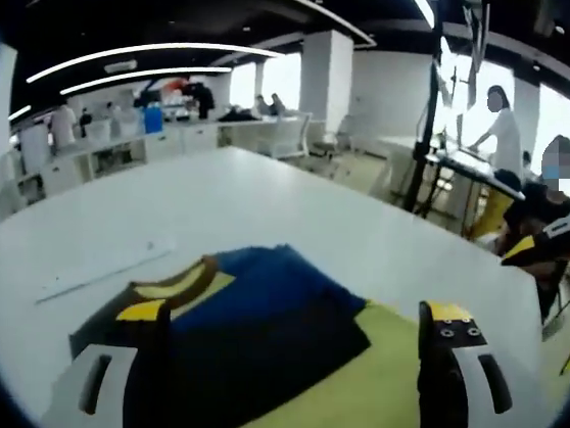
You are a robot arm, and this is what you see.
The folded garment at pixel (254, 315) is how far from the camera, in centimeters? Somewhere near 21.0 cm.
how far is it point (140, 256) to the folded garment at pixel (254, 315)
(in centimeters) Just about 20.5 cm.
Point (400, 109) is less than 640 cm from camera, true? yes
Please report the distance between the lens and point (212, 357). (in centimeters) Close to 16.1 cm.
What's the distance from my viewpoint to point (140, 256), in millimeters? 275 mm, roughly.
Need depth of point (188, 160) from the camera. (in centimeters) About 74.2 cm.
